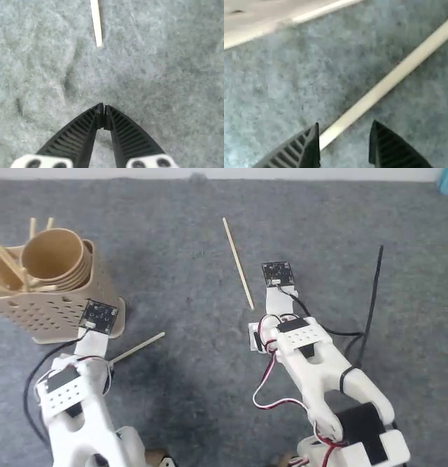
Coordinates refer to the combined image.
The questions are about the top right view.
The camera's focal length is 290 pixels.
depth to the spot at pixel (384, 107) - 13.4 centimeters
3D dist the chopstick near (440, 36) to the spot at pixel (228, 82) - 10.9 centimeters
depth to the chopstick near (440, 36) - 12.3 centimeters
